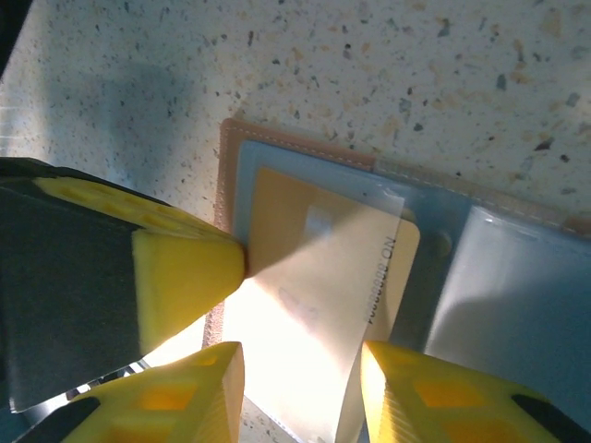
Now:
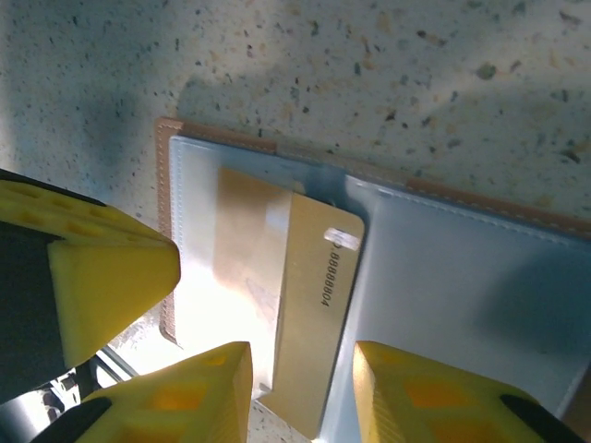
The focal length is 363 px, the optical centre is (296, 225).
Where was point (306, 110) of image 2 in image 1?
[418, 127]
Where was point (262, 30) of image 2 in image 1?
[368, 27]
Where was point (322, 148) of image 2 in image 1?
[436, 175]
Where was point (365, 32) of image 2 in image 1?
[521, 35]
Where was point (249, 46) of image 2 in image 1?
[348, 45]
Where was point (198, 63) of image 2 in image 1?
[275, 61]
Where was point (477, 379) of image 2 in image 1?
on the gripper
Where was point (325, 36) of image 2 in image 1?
[459, 38]
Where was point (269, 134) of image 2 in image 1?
[363, 151]
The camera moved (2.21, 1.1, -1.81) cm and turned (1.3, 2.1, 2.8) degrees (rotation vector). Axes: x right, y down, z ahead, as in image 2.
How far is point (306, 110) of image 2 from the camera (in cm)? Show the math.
In image 1: (418, 127)
Lens distortion: small
With the camera's turn undone = (418, 127) rotated by (-1.3, -2.1, -2.8) degrees = (398, 131)
Parallax in x = 398 - 306 = 92 px
Pixels from centre = 398 - 296 = 102 px
Depth = (focal length × move right - pixels from centre × move ahead) / parallax = (363 × 2.21 - 102 × (-1.81)) / 92 = (802.23 - (-184.62)) / 92 = 986.85 / 92 = 10.7 cm
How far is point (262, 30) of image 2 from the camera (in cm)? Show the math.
In image 1: (368, 27)
Lens distortion: small
With the camera's turn undone = (368, 27) rotated by (-1.3, -2.1, -2.8) degrees = (344, 36)
Parallax in x = 344 - 262 = 82 px
Pixels from centre = 344 - 296 = 48 px
Depth = (focal length × move right - pixels from centre × move ahead) / parallax = (363 × 2.21 - 48 × (-1.81)) / 82 = (802.23 - (-86.88)) / 82 = 889.11 / 82 = 10.8 cm
